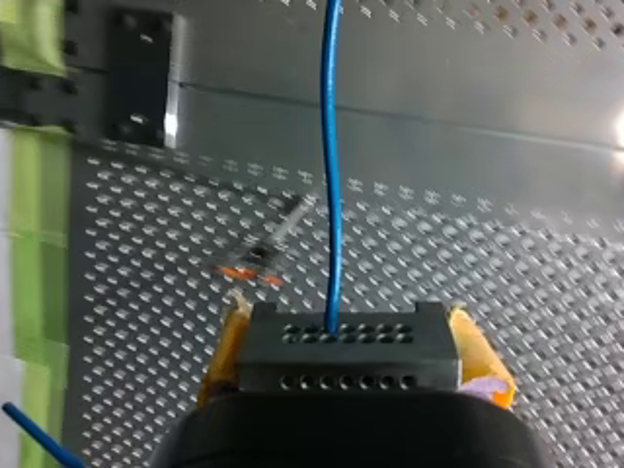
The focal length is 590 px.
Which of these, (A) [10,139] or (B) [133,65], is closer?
(B) [133,65]

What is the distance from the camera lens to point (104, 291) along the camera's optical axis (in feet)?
1.685

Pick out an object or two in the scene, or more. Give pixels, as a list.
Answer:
- black connector [348,346]

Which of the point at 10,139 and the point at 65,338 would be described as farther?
the point at 65,338

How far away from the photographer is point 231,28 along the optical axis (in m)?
0.438

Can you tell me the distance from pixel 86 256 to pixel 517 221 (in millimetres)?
354

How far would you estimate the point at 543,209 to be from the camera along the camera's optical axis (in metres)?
0.434

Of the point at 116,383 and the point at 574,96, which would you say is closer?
the point at 574,96

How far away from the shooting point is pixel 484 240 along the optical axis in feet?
1.467

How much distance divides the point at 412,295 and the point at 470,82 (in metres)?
0.169

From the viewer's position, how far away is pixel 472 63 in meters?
0.416

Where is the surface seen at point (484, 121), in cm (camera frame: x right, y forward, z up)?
(12.5, 42.4, 8.1)

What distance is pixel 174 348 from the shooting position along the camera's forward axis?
0.517 m

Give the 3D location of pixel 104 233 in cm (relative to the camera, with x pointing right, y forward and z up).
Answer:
(-17.3, 49.9, 0.1)

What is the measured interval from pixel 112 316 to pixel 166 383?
0.249 feet

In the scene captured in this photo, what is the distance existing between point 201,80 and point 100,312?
0.221 m

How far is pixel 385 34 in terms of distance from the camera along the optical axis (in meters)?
0.421

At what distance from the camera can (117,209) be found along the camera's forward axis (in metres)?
0.491
